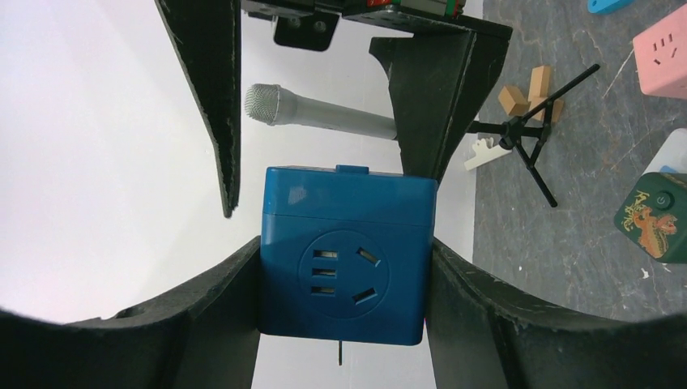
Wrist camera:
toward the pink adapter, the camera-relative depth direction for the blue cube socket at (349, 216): farther
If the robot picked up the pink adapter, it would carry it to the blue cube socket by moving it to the left in the frame.
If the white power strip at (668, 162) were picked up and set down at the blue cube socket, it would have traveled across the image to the left.
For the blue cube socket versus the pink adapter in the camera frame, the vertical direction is down.
